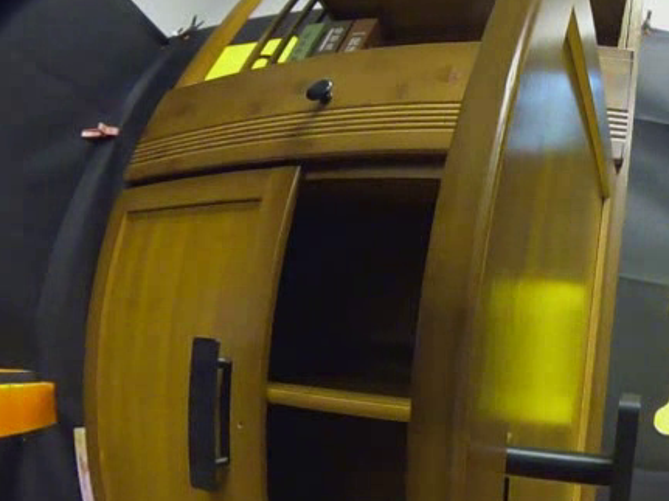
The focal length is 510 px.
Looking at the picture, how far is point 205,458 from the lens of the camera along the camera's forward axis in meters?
0.392

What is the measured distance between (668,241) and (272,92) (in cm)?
76.7

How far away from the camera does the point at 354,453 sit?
29.27 inches

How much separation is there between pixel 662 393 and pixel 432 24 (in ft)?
3.157

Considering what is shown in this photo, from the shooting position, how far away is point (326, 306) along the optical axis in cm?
80.1

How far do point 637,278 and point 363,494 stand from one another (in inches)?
26.06

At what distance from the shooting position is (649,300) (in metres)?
0.772

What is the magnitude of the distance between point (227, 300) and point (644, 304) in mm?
737

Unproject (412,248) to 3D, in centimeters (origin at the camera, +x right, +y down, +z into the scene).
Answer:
(12.1, -0.1, 77.5)

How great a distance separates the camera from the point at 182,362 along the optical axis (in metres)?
0.464

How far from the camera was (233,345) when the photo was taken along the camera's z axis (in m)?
0.442

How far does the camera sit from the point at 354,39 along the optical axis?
2.771 ft

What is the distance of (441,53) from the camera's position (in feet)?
1.498

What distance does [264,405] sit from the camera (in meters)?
0.423

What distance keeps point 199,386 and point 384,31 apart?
805mm

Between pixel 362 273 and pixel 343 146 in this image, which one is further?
pixel 362 273

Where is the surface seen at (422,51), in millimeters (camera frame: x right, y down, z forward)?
(61, -225, 467)

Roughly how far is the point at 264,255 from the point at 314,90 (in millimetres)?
179

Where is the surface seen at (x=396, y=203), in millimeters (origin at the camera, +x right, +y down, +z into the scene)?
(64, -55, 537)
